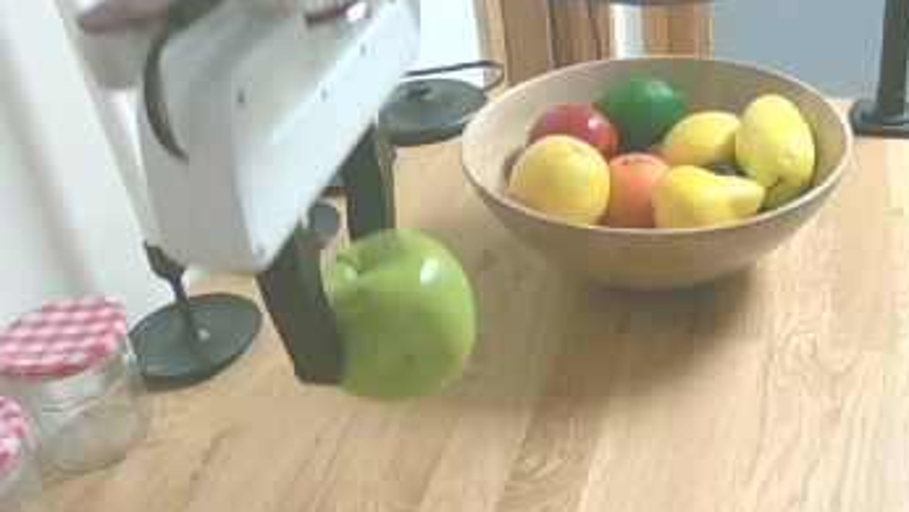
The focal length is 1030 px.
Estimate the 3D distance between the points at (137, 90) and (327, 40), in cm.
9.0
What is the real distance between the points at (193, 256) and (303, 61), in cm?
8.4
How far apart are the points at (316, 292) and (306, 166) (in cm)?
6.2
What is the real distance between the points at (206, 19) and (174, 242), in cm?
7.7
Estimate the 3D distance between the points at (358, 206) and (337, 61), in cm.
10.1
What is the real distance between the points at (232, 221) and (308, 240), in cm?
7.0
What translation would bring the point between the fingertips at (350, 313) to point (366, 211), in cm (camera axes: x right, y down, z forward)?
0.6, -4.9, 0.6
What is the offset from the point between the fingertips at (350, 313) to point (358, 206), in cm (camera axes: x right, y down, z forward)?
0.3, -5.1, 0.5
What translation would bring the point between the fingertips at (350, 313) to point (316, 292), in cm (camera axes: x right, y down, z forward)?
0.1, -1.7, -6.6
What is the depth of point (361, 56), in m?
0.440
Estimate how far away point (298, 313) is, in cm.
43.7
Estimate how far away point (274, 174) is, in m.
0.367
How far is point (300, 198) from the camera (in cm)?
39.0
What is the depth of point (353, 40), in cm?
43.3
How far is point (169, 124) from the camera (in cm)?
32.7
